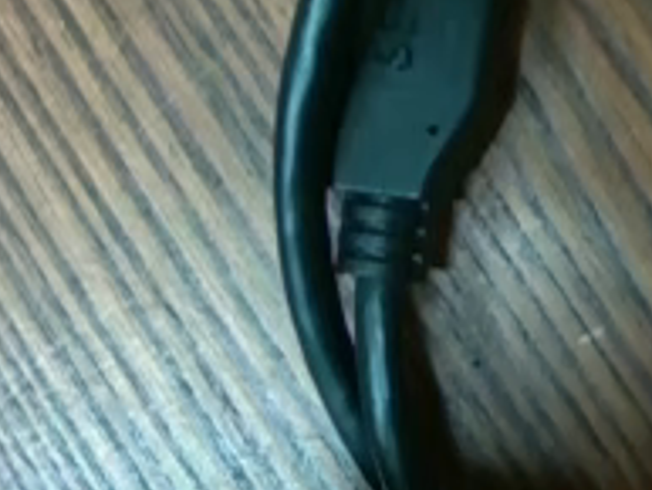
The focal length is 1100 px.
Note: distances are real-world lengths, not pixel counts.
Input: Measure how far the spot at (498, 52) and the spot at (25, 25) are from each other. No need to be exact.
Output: 5 cm
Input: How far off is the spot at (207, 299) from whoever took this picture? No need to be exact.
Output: 11 cm
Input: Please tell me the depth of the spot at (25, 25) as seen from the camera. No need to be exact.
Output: 12 cm
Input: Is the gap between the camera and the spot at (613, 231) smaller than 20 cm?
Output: yes
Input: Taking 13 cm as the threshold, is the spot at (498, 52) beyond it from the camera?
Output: no
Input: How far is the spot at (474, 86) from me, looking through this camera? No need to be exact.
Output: 9 cm
